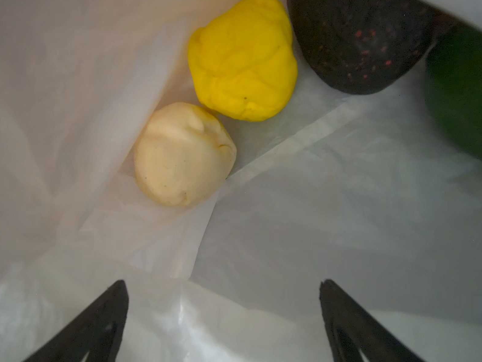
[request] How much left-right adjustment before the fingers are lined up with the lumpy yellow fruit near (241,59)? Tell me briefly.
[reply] It comes to 0.9 centimeters to the right.
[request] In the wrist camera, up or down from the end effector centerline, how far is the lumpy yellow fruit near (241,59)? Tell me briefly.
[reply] A correction of 9.1 centimeters up.
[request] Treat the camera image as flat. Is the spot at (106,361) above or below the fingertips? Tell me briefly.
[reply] The spot at (106,361) appears below the fingertips in the camera image.
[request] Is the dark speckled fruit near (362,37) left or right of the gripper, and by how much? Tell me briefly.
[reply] Best guess: 7.0 centimeters to the right.
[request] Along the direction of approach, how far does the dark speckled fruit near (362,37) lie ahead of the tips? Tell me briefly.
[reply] 6.0 centimeters in the pointing direction.
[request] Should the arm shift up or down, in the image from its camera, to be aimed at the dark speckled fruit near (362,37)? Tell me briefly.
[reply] Up, in the camera frame.
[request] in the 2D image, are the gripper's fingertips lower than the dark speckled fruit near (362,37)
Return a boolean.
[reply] True.
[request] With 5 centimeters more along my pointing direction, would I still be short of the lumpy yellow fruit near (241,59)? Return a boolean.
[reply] True
